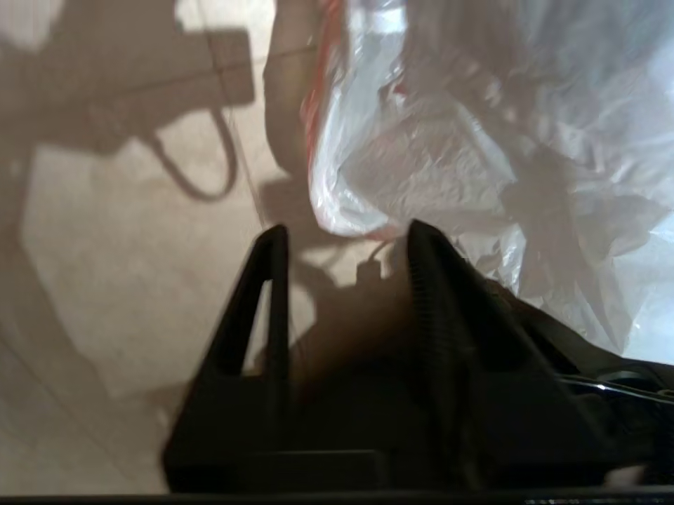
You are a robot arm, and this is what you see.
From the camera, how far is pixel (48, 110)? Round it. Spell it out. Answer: thirty-four centimetres
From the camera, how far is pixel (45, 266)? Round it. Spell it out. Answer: forty-two centimetres
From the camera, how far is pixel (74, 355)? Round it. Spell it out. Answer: fifty centimetres
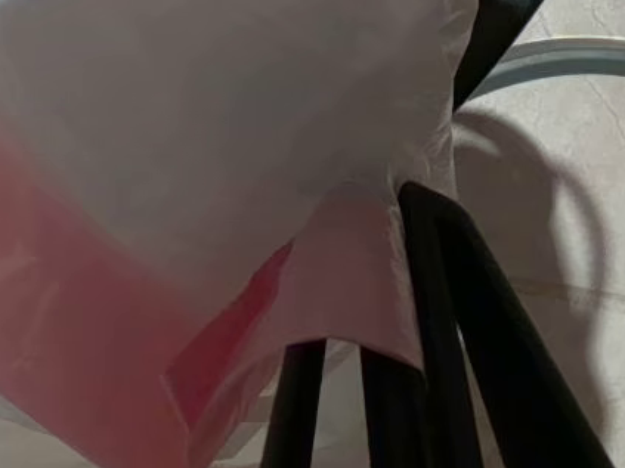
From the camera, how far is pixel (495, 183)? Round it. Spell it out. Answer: forty-one centimetres
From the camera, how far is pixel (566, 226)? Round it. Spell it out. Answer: forty-two centimetres
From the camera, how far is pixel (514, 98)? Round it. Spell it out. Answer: forty centimetres
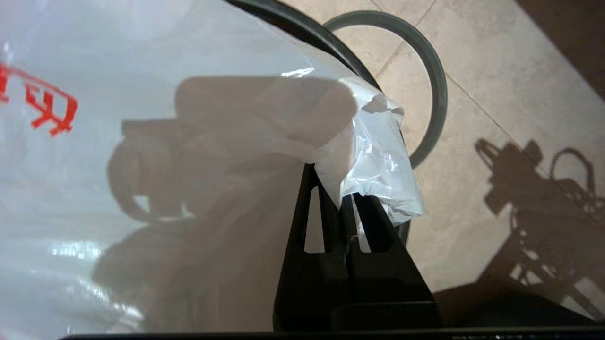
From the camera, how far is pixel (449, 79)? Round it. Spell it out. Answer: forty-nine centimetres
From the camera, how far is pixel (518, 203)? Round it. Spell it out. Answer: fifty-four centimetres
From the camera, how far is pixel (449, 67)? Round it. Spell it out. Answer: forty-nine centimetres
